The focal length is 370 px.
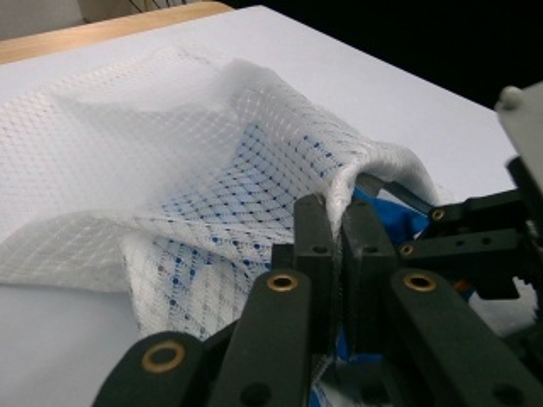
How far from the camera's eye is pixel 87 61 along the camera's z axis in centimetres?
34.7

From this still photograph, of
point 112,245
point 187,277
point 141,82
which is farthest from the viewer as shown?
point 141,82

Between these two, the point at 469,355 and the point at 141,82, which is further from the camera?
the point at 141,82

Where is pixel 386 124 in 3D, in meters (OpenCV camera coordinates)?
(0.102, -0.070, 0.321)

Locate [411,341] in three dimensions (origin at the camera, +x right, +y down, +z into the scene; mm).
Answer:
(23, 23, 60)

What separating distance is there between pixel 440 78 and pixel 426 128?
213mm

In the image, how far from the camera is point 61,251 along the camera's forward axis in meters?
0.195

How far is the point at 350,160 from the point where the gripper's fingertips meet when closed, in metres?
0.024

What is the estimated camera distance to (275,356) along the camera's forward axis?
0.179 feet

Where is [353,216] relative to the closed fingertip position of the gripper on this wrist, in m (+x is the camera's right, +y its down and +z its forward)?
(0.005, -0.004, -0.019)

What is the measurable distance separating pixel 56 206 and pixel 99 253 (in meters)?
0.058

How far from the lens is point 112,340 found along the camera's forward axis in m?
0.175

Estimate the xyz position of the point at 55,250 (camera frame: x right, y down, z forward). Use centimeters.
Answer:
(-11.1, 2.4, 19.5)

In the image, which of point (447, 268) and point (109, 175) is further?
point (109, 175)

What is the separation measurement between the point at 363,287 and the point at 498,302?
0.536ft

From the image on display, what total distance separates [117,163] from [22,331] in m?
0.121

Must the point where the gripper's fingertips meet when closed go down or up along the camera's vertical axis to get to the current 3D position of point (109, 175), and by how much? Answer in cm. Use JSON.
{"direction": "up", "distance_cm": 2.6}

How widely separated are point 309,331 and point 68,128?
0.921ft

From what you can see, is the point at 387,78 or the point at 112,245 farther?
the point at 387,78

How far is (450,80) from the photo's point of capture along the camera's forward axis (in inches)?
18.92

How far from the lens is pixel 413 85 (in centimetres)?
37.3

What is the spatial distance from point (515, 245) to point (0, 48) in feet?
1.573

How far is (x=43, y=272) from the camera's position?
7.59 inches

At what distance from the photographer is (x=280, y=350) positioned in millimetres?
56

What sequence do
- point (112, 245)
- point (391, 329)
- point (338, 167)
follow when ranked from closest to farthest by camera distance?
point (391, 329) < point (338, 167) < point (112, 245)

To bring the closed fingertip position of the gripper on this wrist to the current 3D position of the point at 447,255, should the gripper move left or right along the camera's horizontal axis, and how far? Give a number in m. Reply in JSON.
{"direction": "right", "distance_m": 0.046}

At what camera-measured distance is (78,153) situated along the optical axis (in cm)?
26.2
